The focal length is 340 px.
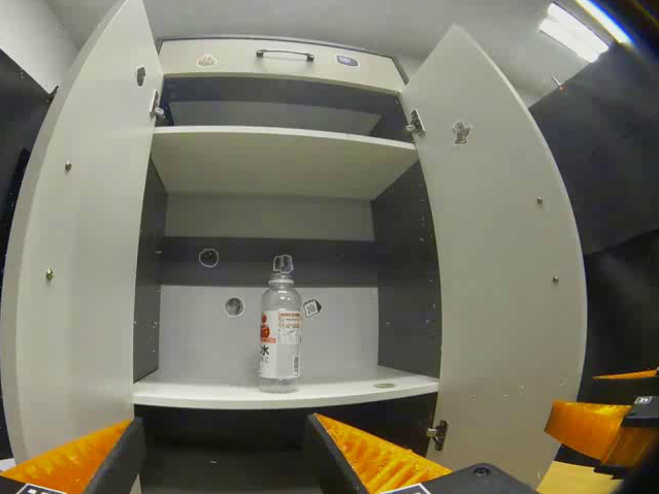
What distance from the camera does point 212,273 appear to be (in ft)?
2.034

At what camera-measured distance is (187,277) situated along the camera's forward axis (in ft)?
1.974

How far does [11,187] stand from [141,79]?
0.738 m

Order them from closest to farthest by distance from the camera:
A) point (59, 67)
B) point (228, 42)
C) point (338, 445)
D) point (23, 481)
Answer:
point (23, 481) → point (338, 445) → point (228, 42) → point (59, 67)

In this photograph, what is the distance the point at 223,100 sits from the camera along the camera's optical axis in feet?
1.828

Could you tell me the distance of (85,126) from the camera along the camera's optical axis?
0.646ft

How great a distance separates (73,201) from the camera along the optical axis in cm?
18.8

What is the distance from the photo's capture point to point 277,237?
68.4 centimetres

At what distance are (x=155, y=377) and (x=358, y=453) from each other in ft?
1.618

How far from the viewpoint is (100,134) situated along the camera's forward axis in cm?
23.0

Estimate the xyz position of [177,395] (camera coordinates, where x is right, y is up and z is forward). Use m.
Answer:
(-0.182, -0.216, 0.347)

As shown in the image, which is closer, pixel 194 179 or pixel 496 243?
pixel 496 243

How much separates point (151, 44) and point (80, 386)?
51.5cm

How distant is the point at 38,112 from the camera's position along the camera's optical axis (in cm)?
72.2

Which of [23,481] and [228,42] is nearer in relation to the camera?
[23,481]

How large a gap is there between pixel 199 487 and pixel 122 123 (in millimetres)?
592

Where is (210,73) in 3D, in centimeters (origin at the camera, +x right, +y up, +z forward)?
(-17.9, 35.5, 48.3)

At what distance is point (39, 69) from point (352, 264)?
192.6 cm

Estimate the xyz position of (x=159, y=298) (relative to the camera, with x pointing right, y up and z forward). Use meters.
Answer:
(-0.321, -0.111, 0.560)

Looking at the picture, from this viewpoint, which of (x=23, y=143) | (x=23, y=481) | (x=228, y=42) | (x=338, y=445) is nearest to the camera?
(x=23, y=481)

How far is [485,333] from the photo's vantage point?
0.383 m

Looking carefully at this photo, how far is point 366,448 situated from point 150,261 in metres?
0.491

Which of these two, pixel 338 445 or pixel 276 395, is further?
pixel 276 395
